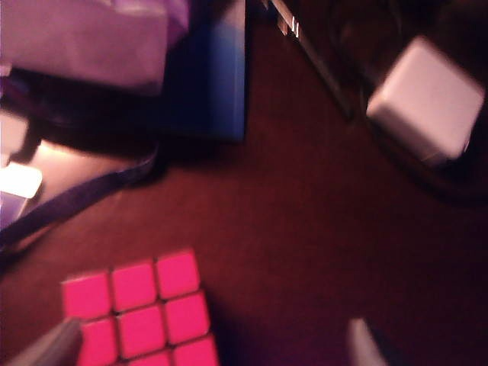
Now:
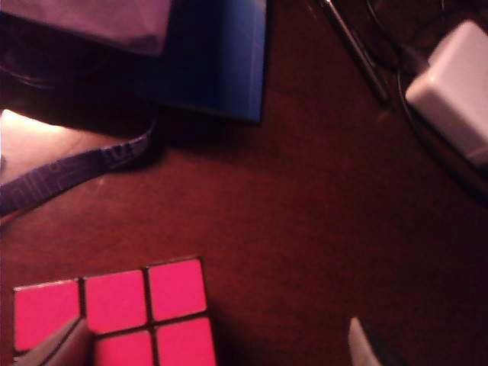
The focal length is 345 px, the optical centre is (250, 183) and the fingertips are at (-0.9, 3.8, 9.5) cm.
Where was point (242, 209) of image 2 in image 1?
[231, 213]
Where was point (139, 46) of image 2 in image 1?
[143, 90]
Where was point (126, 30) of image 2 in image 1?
[132, 79]
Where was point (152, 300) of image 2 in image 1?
[159, 284]
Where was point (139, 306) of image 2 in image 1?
[149, 288]
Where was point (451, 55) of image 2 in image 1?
[403, 73]
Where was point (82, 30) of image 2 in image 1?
[100, 81]
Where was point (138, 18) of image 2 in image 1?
[141, 69]
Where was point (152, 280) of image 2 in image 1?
[158, 270]
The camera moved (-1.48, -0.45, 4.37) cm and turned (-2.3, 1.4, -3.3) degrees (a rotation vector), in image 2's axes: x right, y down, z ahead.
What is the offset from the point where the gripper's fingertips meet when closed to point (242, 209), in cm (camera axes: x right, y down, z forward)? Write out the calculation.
Same point in image 1: (231, 213)
Lens distortion: small
Corrected for the turn = (231, 213) rotated by (2.3, -1.4, 3.3) degrees = (221, 198)
Shift in x = 221 - 242 = -21 px
Pixels from centre = 221 - 250 = -29 px
Depth = (focal length × move right - pixels from centre × move ahead) / shift = (345 × (-1.48) - (-29) × 4.37) / (-21) = (-510.6 - (-126.73)) / (-21) = -383.87 / (-21) = 18.3 cm
Right of the camera = (x - centre x) × depth / focal length = (242 - 250) × 18.3 / 345 = -0.4 cm
Down from the camera = (y - centre y) × depth / focal length = (209 - 183) × 18.3 / 345 = 1.4 cm
From the fingertips = (right, down, depth) - fingertips = (-0.4, 1.4, 18.3) - (-0.9, 3.8, 9.5) = (0.5, -2.4, 8.8) cm
Is that point where the fingertips would close? no
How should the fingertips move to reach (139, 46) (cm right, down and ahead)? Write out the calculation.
Same point in image 1: (143, 90)
Lens distortion: small, but there's too little parallax to triangulate reliably
Estimated depth ≈ 17.2 cm
Right of the camera = (x - centre x) × depth / focal length = (139 - 250) × 17.2 / 345 = -5.5 cm
Down from the camera = (y - centre y) × depth / focal length = (46 - 183) × 17.2 / 345 = -6.8 cm
From the fingertips = (right, down, depth) - fingertips = (-5.5, -6.8, 17.2) - (-0.9, 3.8, 9.5) = (-4.6, -10.6, 7.7) cm
Is that point where the fingertips would close? no
